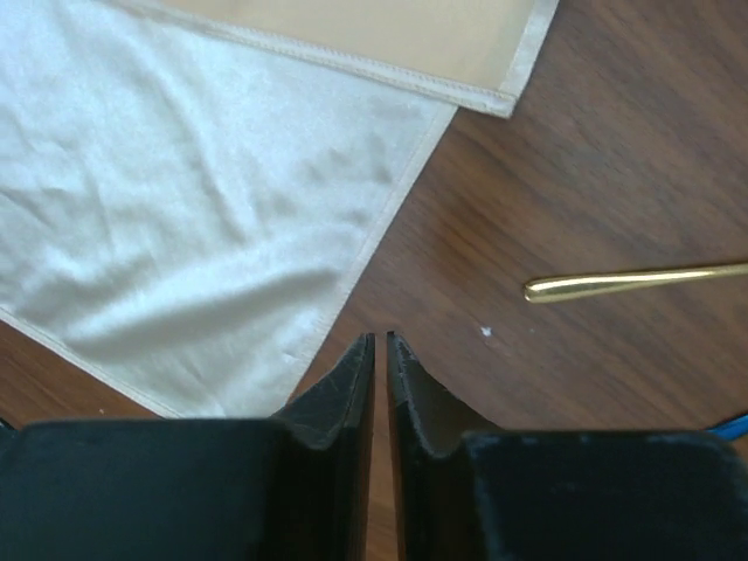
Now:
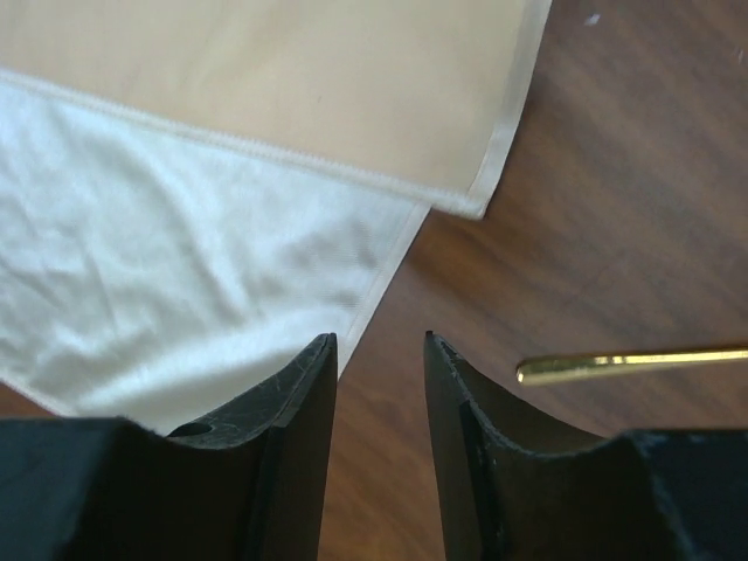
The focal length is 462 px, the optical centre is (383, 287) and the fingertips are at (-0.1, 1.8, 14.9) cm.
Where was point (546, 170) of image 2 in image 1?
[570, 73]
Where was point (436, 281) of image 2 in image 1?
[451, 193]
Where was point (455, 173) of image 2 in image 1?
[484, 72]
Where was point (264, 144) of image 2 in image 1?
[288, 40]
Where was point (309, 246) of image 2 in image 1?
[324, 158]
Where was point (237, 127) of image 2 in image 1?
[259, 22]
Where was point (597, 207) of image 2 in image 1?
[614, 117]
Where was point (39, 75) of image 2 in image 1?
out of view
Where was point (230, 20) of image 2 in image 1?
out of view
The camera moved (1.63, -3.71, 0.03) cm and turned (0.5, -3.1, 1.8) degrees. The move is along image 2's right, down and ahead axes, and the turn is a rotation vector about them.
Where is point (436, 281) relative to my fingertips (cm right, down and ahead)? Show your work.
Same point in image 1: (451, 193)
Lens distortion: small
Without the rotation = (451, 193) rotated by (-0.5, 3.1, -1.8) degrees = (474, 194)
Shift in y = 194 - 281 = -87 px
Pixels from centre = 194 - 287 = -93 px
Depth = (focal length · move down - pixels from centre · move ahead) / shift = (462 · (-3.71) - (-93) · 0.03) / (-87) = (-1714.02 - (-2.79)) / (-87) = -1711.23 / (-87) = 19.7 cm
Right of the camera = (x - centre x) · depth / focal length = (436 - 383) · 19.7 / 462 = 2.3 cm
Down from the camera = (y - centre y) · depth / focal length = (281 - 287) · 19.7 / 462 = -0.3 cm
From the fingertips = (right, down, depth) - fingertips = (2.3, -0.3, 19.7) - (-0.1, 1.8, 14.9) = (2.4, -2.1, 4.8) cm
Between the fingers? no
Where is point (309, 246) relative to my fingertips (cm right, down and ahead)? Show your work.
Same point in image 1: (324, 158)
Lens distortion: small
Without the rotation = (324, 158) rotated by (-0.5, 3.1, -1.8) degrees = (345, 165)
Shift in y = 165 - 246 = -81 px
Pixels from centre = 165 - 287 = -122 px
Depth = (focal length · move down - pixels from centre · move ahead) / shift = (462 · (-3.71) - (-122) · 0.03) / (-81) = (-1714.02 - (-3.66)) / (-81) = -1710.36 / (-81) = 21.1 cm
Right of the camera = (x - centre x) · depth / focal length = (309 - 383) · 21.1 / 462 = -3.4 cm
Down from the camera = (y - centre y) · depth / focal length = (246 - 287) · 21.1 / 462 = -1.9 cm
From the fingertips = (right, down, depth) - fingertips = (-3.4, -1.9, 21.1) - (-0.1, 1.8, 14.9) = (-3.3, -3.7, 6.2) cm
Between the fingers? no
